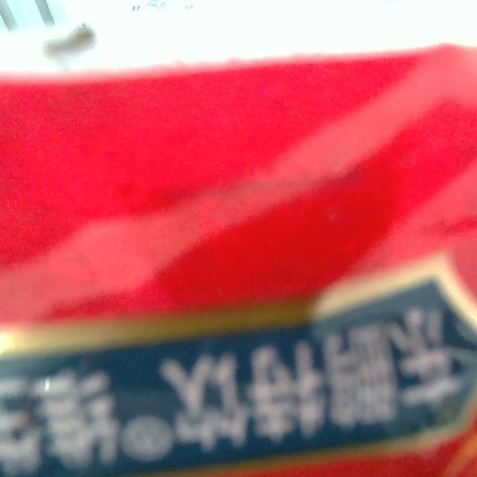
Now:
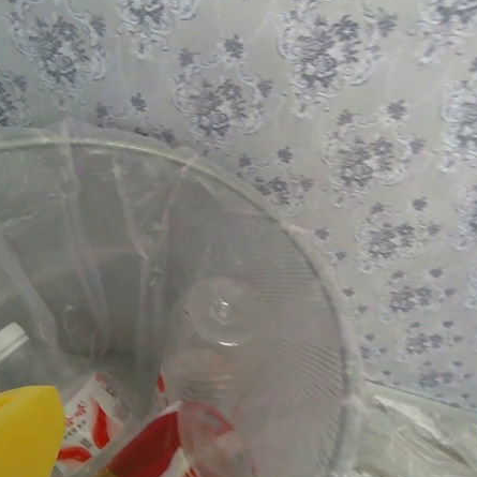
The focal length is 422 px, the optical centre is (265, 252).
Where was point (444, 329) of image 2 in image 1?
out of view
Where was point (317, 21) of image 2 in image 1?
out of view
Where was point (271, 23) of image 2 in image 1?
out of view
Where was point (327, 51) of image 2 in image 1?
out of view
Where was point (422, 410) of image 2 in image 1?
out of view
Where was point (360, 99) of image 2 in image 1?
out of view
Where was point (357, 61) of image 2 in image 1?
out of view
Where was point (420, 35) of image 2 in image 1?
out of view
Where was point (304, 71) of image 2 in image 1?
out of view
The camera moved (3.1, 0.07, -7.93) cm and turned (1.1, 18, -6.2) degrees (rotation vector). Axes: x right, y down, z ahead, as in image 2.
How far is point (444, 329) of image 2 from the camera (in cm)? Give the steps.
Match in image 1: out of view, so can't triangulate
Depth by eye ≈ 45.6 cm
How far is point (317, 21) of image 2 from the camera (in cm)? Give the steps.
Match in image 1: out of view, so can't triangulate
Depth by eye ≈ 25.2 cm
